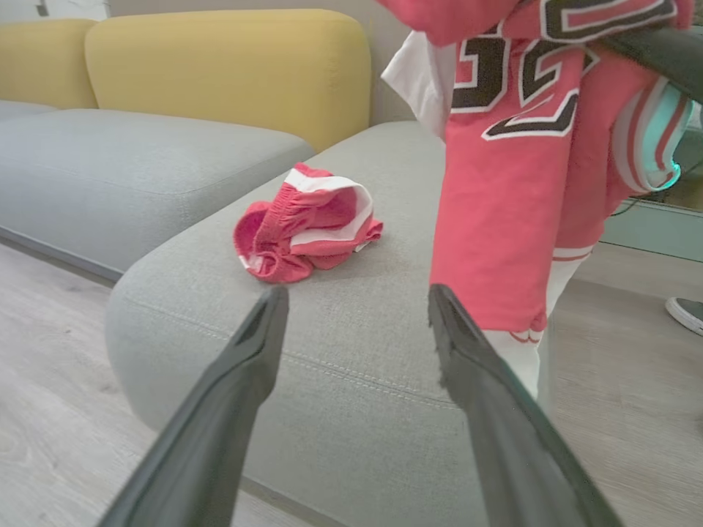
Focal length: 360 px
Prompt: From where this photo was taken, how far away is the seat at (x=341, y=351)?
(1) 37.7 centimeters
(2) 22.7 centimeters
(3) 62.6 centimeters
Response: 1

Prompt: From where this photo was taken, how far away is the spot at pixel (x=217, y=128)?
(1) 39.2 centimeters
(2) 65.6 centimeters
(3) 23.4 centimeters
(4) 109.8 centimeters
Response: 4

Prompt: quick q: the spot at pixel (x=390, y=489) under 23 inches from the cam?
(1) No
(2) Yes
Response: 2

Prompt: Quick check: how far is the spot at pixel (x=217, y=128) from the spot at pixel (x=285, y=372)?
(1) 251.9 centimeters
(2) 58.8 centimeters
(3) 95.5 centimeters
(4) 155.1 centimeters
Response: 3

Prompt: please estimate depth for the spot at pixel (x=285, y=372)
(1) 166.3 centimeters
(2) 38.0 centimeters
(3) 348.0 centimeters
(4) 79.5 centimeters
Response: 2

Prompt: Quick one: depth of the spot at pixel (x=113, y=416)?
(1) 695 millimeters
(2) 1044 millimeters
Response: 1

